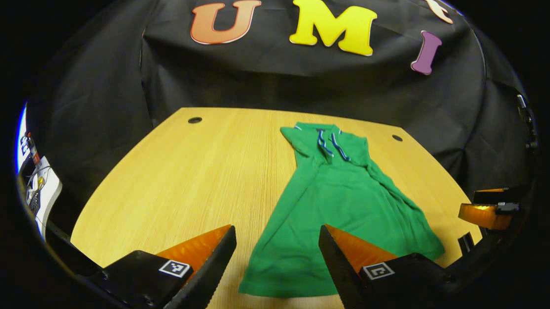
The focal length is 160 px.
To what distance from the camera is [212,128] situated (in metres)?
0.51

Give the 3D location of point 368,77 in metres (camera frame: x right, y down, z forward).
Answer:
(0.409, -0.379, 0.527)

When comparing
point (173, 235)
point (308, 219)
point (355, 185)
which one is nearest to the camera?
point (173, 235)

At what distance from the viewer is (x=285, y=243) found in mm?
236

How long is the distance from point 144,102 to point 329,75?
89.0 centimetres

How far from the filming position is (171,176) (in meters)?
0.32

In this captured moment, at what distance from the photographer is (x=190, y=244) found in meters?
0.08

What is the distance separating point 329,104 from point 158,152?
0.69 metres

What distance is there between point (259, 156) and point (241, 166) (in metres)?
0.06

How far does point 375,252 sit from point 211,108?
0.75 m

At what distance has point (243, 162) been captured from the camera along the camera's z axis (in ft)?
1.29

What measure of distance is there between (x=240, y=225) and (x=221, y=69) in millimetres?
626

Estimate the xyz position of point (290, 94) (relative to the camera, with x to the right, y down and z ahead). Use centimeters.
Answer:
(6.3, -28.3, 61.8)

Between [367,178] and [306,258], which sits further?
[367,178]

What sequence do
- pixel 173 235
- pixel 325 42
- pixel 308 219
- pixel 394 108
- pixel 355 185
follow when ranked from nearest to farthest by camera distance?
pixel 173 235
pixel 308 219
pixel 355 185
pixel 325 42
pixel 394 108

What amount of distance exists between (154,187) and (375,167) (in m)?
0.60

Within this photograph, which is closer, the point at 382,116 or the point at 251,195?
the point at 251,195

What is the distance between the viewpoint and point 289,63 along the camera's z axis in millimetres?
523

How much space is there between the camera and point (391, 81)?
1.716 ft

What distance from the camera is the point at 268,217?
277 mm

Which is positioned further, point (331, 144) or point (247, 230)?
point (331, 144)

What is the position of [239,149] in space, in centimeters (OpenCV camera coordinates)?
(-9.8, -1.4, 43.3)

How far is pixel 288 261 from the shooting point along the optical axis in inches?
8.14
